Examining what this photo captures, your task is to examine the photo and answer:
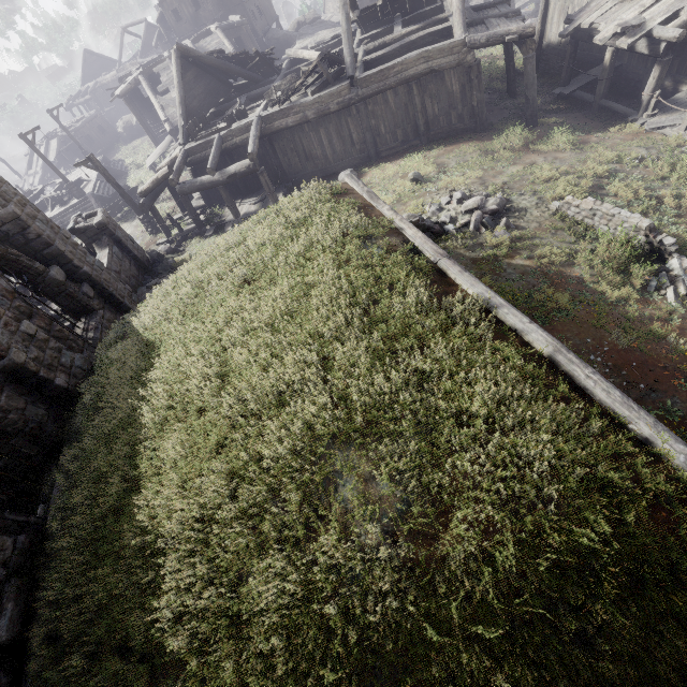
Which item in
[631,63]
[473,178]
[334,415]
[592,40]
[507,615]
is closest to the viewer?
[507,615]

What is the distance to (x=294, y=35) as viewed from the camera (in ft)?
122

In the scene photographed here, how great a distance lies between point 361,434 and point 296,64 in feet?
85.3

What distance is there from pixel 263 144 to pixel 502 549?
18882 millimetres

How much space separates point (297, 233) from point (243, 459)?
4.13 metres

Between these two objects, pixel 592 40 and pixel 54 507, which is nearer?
pixel 54 507

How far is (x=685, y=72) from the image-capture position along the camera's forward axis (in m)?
13.3

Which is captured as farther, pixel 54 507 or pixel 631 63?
pixel 631 63

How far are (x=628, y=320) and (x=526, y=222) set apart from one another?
4.26m

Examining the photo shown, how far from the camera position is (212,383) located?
436 centimetres

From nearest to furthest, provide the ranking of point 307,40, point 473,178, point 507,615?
point 507,615 < point 473,178 < point 307,40

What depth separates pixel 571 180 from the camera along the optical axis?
439 inches

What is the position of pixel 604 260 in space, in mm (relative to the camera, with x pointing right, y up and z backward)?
(6676, 2125, -8773)

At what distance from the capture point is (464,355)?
3.71m

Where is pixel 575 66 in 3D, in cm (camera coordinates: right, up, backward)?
(1200, 1433, -1773)

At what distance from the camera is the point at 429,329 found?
4.15 meters

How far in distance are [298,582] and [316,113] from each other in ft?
58.3

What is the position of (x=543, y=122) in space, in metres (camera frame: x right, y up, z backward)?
(8.72, 9.61, -14.97)

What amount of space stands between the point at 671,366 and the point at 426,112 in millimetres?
13953

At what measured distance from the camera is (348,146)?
16562 mm

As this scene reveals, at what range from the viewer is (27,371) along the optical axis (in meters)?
7.19

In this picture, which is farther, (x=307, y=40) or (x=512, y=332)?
(x=307, y=40)

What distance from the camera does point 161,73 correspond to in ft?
87.6
